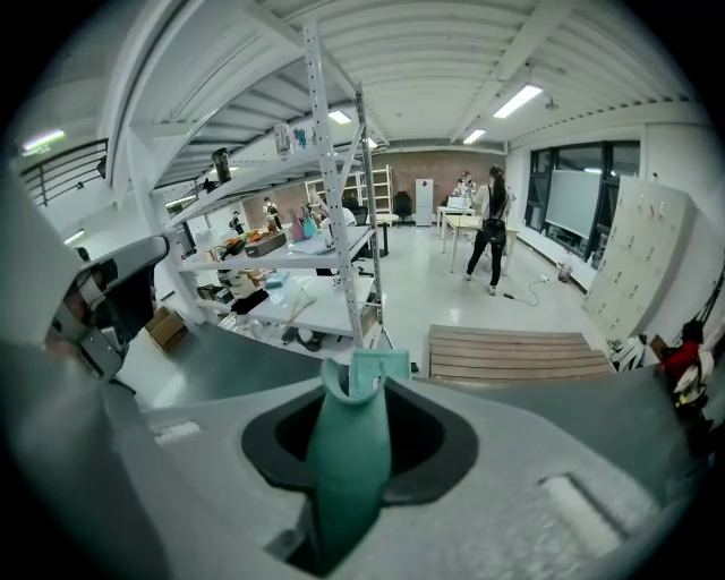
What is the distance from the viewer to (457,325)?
165.9 cm

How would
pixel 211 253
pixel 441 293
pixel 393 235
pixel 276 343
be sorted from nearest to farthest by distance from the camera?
1. pixel 211 253
2. pixel 276 343
3. pixel 441 293
4. pixel 393 235

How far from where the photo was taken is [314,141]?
524 millimetres

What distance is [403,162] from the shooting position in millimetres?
4459

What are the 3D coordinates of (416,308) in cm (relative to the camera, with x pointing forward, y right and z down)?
(197.2, 62.6, 20.1)

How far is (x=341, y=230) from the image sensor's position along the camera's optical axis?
611 mm

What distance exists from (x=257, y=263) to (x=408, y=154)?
563.9 centimetres

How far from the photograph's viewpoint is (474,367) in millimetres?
1068

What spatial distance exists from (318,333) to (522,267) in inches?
141.51

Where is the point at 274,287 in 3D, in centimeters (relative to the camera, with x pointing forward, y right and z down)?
(143.3, -79.6, -4.1)

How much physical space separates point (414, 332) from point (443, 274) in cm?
135.7

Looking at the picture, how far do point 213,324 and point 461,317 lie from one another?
278.6 centimetres

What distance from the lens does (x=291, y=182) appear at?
108.1 centimetres

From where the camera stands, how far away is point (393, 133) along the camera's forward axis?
11.557 ft

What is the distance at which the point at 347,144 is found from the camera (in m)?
4.010

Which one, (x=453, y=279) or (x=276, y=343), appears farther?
(x=453, y=279)

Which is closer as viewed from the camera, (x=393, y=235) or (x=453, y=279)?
(x=453, y=279)
